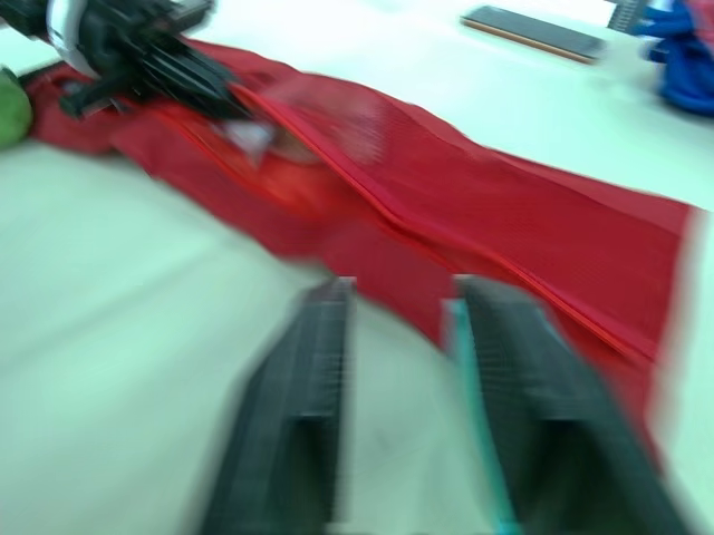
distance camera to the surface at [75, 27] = 9.2 inches
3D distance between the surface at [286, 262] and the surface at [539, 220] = 5.6 inches
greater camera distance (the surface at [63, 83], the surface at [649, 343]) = the surface at [63, 83]
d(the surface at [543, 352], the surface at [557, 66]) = 18.7 inches
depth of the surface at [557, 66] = 17.6 inches
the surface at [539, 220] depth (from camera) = 9.6 inches
